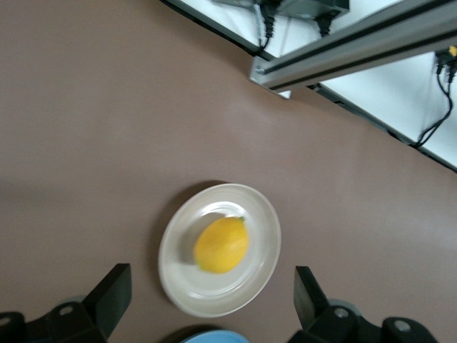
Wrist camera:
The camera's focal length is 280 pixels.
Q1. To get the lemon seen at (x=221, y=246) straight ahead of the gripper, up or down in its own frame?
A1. down

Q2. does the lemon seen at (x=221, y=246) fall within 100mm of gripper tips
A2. No

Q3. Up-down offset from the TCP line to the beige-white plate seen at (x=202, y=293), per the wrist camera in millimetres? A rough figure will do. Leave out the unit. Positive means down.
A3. +132

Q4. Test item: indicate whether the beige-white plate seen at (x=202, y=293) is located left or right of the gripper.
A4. left

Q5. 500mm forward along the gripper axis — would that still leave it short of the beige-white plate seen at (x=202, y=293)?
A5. No

